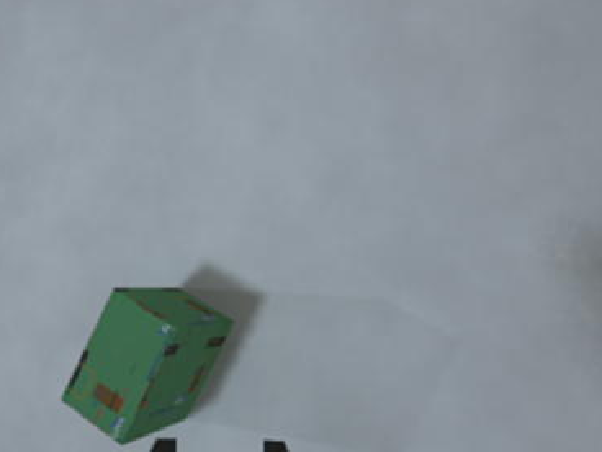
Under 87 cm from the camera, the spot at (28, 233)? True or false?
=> True.
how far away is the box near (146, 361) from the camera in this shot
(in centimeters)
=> About 30.1 cm.
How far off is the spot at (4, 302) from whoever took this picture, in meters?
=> About 0.409 m.
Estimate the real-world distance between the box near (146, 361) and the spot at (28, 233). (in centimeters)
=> About 15.8 cm.
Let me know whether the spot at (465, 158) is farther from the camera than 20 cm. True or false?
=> True.
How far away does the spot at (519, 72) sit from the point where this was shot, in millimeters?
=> About 334 mm.
